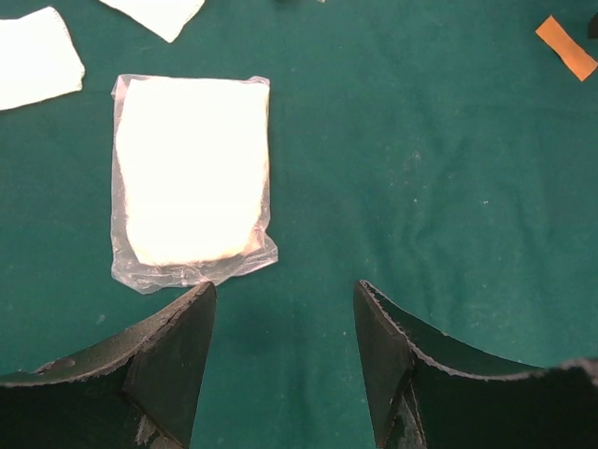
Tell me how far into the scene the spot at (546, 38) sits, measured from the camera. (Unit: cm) 29
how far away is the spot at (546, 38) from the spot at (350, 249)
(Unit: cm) 24
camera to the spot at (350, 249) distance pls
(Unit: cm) 23
